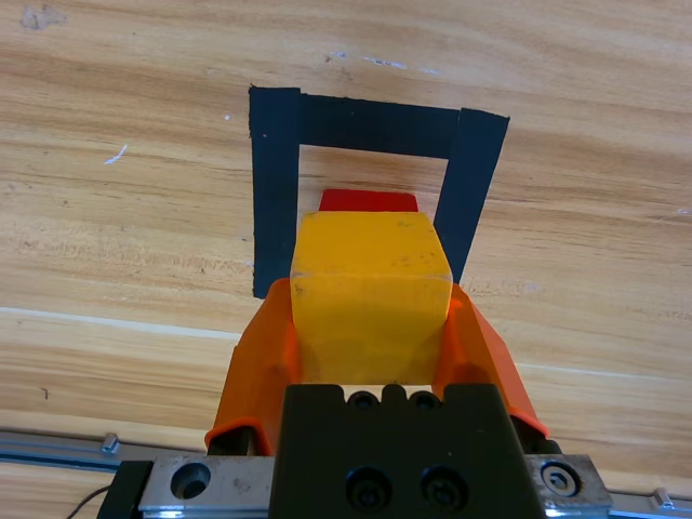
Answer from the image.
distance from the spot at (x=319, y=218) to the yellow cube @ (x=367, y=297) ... 1.4 in.
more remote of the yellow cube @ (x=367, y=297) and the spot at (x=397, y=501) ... The yellow cube @ (x=367, y=297).
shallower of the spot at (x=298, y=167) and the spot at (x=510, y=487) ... The spot at (x=510, y=487).
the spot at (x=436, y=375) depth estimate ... 5.1 in.
